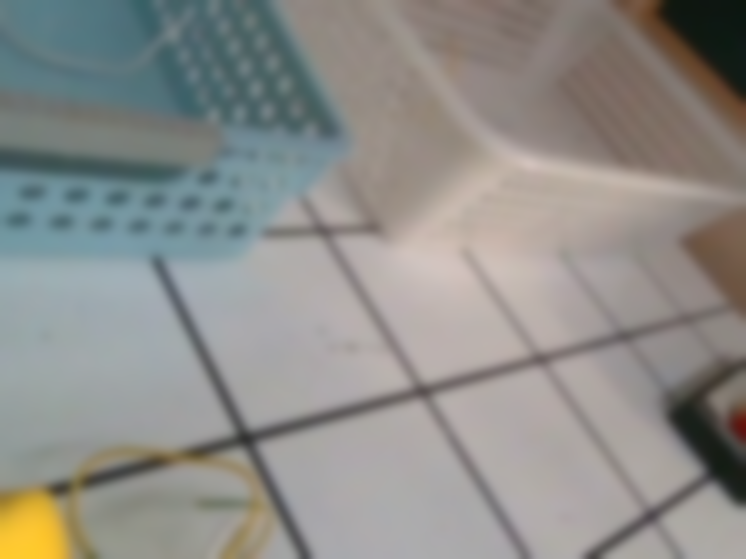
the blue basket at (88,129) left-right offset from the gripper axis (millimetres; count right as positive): -114
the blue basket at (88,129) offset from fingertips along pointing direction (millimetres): 166
